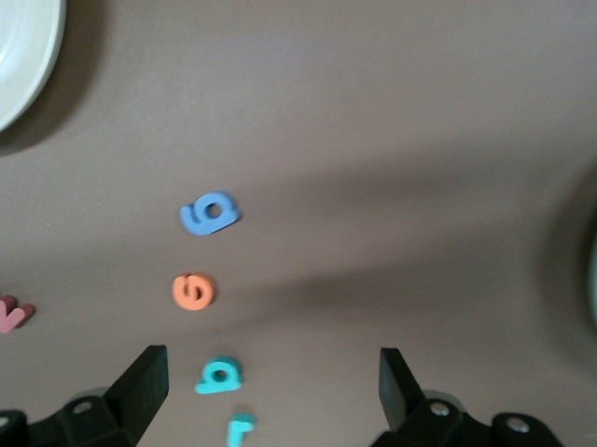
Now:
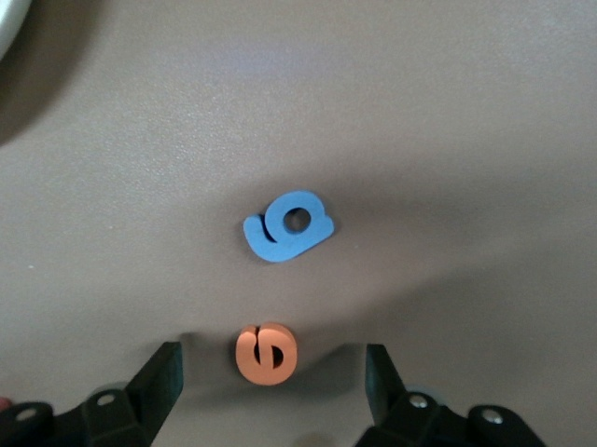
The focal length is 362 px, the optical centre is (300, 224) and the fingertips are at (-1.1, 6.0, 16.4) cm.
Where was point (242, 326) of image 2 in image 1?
[179, 272]
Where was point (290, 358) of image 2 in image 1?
[207, 295]
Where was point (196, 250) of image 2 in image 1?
[151, 224]
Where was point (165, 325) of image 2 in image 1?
[131, 268]
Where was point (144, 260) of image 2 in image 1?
[118, 226]
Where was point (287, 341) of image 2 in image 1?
[206, 284]
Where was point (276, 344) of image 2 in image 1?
[198, 286]
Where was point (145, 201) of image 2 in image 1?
[121, 189]
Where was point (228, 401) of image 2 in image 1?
[166, 318]
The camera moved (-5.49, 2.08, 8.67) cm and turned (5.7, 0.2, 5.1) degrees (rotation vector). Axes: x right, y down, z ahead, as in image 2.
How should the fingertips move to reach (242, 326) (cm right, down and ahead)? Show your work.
Match in image 1: (179, 272)
Lens distortion: small
Corrected for the turn = (179, 272) rotated by (-5.7, -0.2, -5.1) degrees = (182, 320)
Shift in x = 182 - 242 = -60 px
Pixels from centre = 182 - 300 = -118 px
Depth = (focal length * move right - pixels from centre * move ahead) / shift = (362 * (-5.49) - (-118) * 8.67) / (-60) = (-1987.38 - (-1023.06)) / (-60) = -964.32 / (-60) = 16.1 cm
Right of the camera = (x - centre x) * depth / focal length = (242 - 300) * 16.1 / 362 = -2.6 cm
Down from the camera = (y - centre y) * depth / focal length = (326 - 224) * 16.1 / 362 = 4.5 cm
From the fingertips = (right, down, depth) - fingertips = (-2.6, 4.5, 16.1) - (-1.1, 6.0, 16.4) = (-1.5, -1.5, -0.3) cm
If I closed now, would that point be between the fingertips? maybe
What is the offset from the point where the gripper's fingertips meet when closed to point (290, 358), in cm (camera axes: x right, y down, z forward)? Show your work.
Match in image 1: (207, 295)
Lens distortion: small
Corrected for the turn = (207, 295) rotated by (-5.7, -0.2, -5.1) degrees = (212, 342)
Shift in x = 212 - 290 = -78 px
Pixels from centre = 212 - 300 = -88 px
Depth = (focal length * move right - pixels from centre * move ahead) / shift = (362 * (-5.49) - (-88) * 8.67) / (-78) = (-1987.38 - (-762.96)) / (-78) = -1224.42 / (-78) = 15.7 cm
Right of the camera = (x - centre x) * depth / focal length = (290 - 300) * 15.7 / 362 = -0.4 cm
Down from the camera = (y - centre y) * depth / focal length = (358 - 224) * 15.7 / 362 = 5.8 cm
From the fingertips = (right, down, depth) - fingertips = (-0.4, 5.8, 15.7) - (-1.1, 6.0, 16.4) = (0.7, -0.2, -0.7) cm
If I closed now, would that point be between the fingertips? yes
